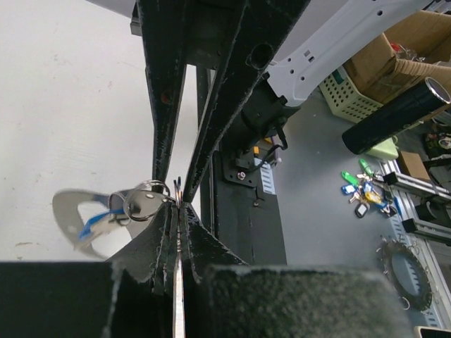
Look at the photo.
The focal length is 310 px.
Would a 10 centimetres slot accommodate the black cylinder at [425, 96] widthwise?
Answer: Yep.
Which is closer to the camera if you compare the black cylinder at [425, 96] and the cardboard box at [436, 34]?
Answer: The black cylinder.
